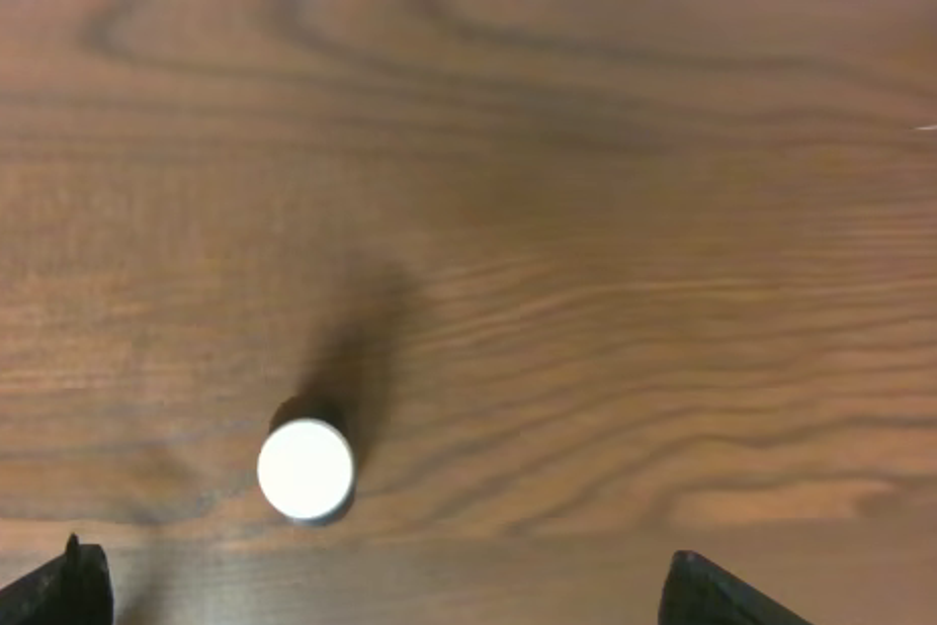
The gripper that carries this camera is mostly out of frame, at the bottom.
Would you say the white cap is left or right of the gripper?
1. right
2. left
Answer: 2
